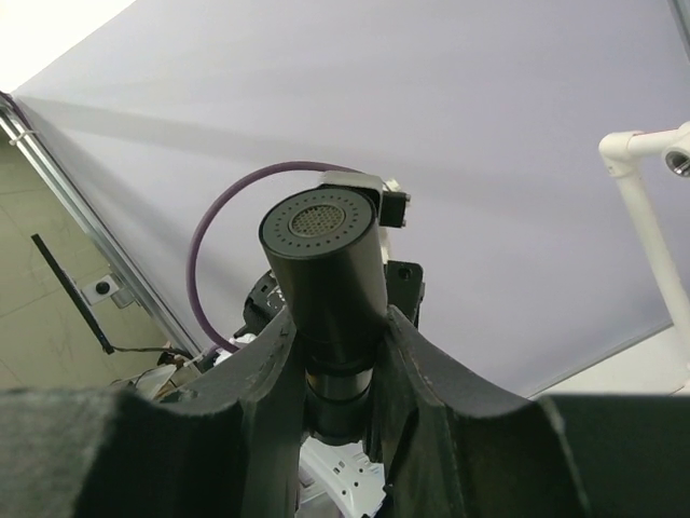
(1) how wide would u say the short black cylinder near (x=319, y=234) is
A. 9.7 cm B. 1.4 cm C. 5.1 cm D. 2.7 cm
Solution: D
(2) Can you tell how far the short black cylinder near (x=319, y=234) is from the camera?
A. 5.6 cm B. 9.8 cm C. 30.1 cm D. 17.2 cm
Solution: B
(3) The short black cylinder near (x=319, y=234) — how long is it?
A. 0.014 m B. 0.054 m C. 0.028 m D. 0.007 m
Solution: B
